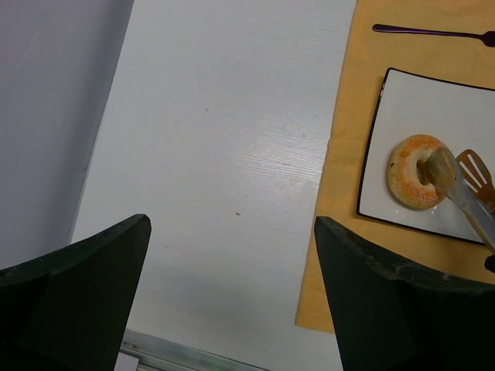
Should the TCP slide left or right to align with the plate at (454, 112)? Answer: Right.
